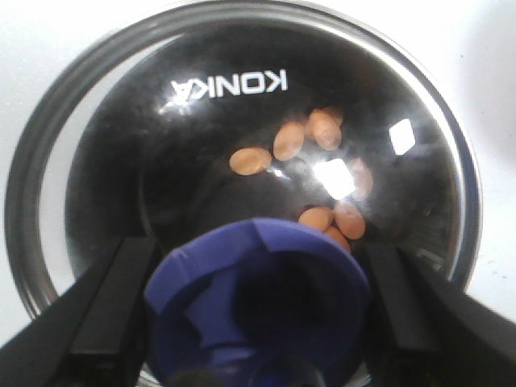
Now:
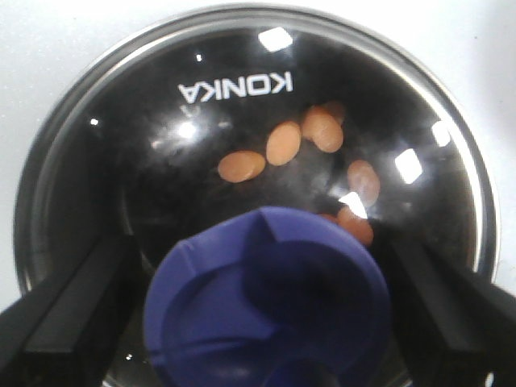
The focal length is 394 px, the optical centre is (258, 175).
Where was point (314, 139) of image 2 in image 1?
[315, 138]
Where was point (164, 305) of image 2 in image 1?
moved
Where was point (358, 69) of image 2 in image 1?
[359, 76]
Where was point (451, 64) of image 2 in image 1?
[437, 79]
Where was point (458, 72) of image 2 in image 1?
[443, 86]
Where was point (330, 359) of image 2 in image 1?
on the gripper
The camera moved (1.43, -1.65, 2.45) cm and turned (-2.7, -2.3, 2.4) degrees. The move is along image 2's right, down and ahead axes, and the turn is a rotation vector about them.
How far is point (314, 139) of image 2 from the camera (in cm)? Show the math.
In image 1: (315, 138)
Lens distortion: small
Without the rotation = (315, 138) rotated by (2.7, 2.3, -2.4) degrees = (330, 116)
Shift in y = 116 - 139 = -23 px
Pixels from centre = 116 - 175 = -59 px
Depth = (focal length * move down - pixels from centre * move ahead) / shift = (394 * (-1.65) - (-59) * 2.45) / (-23) = (-650.1 - (-144.55)) / (-23) = -505.55 / (-23) = 22.0 cm
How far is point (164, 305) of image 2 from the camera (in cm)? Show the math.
In image 1: it moved, so can't triangulate
Depth by eye ≈ 9.0 cm
